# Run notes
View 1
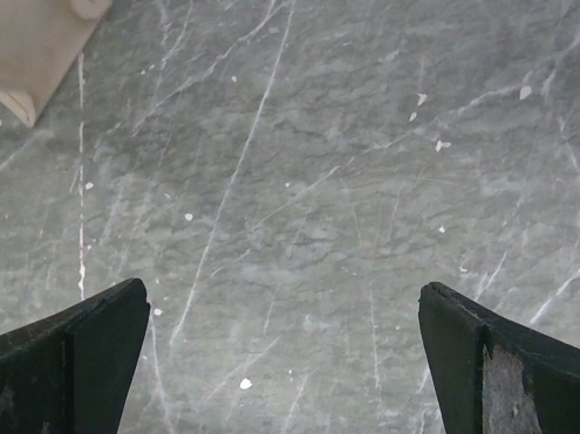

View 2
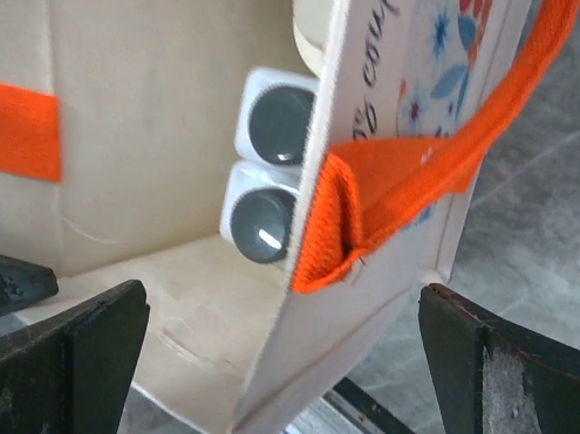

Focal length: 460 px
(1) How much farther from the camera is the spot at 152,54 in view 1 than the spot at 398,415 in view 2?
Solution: 5.8 cm
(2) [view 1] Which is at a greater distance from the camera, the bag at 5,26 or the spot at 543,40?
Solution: the bag at 5,26
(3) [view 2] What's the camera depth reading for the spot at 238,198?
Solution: approximately 23.6 cm
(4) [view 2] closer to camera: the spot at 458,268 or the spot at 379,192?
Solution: the spot at 379,192
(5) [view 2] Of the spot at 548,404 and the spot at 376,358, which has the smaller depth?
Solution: the spot at 548,404
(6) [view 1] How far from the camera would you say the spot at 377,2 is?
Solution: approximately 38.5 cm
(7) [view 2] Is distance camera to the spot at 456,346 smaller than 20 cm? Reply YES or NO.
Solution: YES
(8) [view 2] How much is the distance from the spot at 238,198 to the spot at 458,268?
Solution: approximately 19.4 cm
